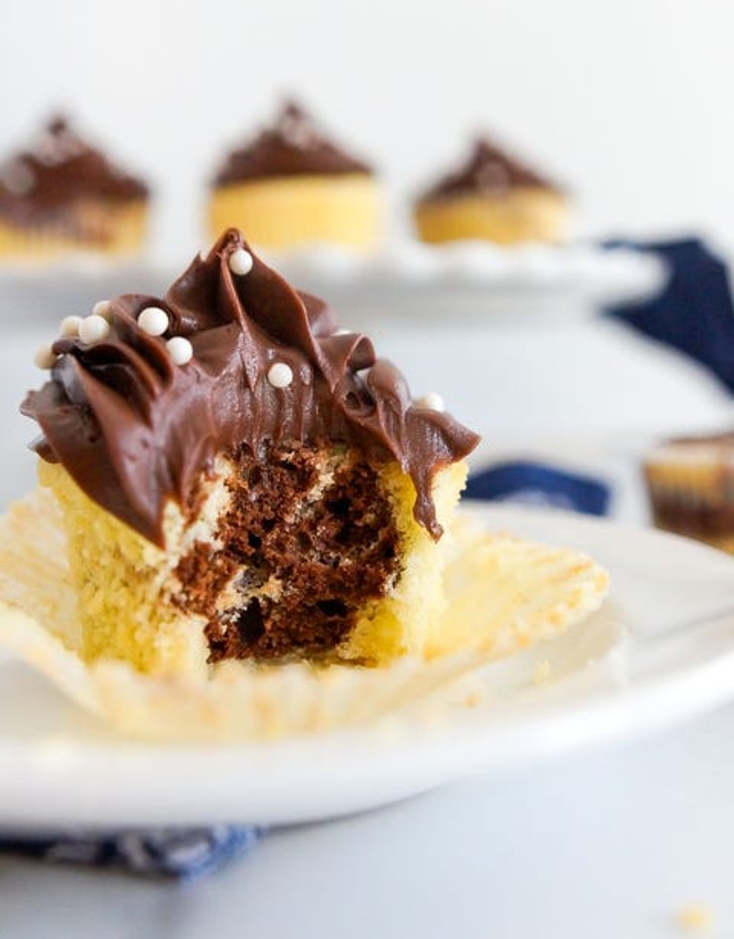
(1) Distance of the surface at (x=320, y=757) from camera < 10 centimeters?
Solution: no
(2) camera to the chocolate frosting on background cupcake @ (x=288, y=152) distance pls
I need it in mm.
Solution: 647
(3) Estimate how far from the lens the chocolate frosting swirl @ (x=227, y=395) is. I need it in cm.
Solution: 32.7
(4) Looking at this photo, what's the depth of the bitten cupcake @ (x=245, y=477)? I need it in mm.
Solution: 335
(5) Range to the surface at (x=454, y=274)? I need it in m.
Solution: 0.457
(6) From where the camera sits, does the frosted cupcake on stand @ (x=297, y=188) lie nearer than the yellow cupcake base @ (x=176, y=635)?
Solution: no
